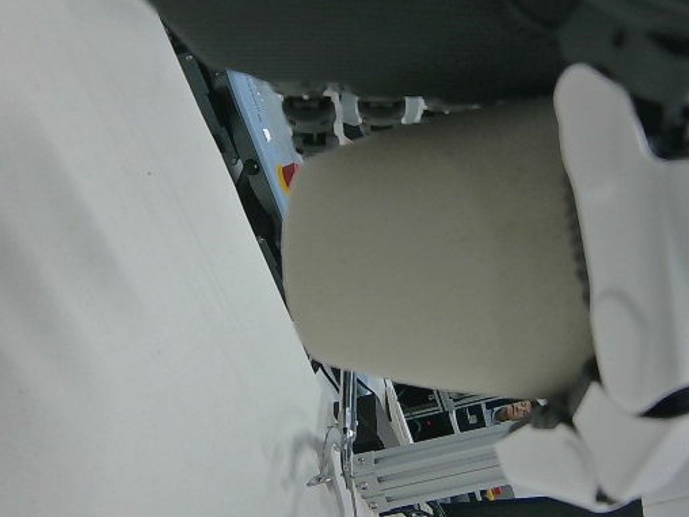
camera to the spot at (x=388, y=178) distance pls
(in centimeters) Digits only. 11.1
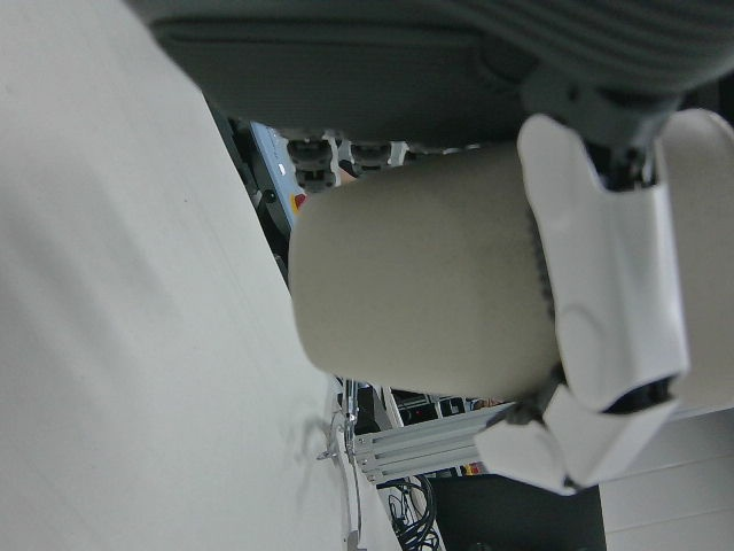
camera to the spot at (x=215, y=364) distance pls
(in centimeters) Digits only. 39.6
